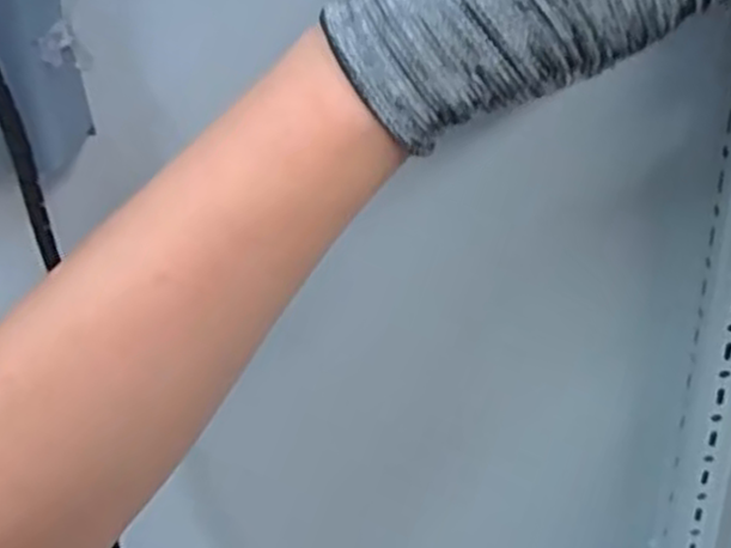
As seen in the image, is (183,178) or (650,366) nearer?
(183,178)

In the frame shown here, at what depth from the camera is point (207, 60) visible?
32.7cm

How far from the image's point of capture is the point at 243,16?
0.321 meters

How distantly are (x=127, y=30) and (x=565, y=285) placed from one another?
20.8 cm

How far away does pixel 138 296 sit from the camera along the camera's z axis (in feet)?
0.837

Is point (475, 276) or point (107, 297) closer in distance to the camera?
point (107, 297)

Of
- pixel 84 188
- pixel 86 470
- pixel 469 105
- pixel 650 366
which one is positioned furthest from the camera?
pixel 650 366

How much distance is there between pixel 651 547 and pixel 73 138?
0.350 meters

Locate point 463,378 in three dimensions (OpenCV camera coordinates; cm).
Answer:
(4.5, 4.8, 41.0)

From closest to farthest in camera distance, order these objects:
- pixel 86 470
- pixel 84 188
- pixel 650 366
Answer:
pixel 86 470, pixel 84 188, pixel 650 366

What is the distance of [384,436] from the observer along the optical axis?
0.431 metres

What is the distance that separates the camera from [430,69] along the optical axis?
23.0 cm

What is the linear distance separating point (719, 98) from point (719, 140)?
0.052 feet

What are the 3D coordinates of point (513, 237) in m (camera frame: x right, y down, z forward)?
(0.062, -0.016, 0.360)

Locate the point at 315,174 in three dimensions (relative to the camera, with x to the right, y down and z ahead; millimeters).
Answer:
(-14, -29, 241)

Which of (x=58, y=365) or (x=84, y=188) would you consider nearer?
(x=58, y=365)

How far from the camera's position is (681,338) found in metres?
0.376

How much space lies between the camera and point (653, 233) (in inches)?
13.65

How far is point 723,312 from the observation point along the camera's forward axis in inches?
13.76

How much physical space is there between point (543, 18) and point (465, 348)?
0.684 feet

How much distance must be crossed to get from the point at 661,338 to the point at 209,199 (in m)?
0.222

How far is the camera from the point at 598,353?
0.394 m
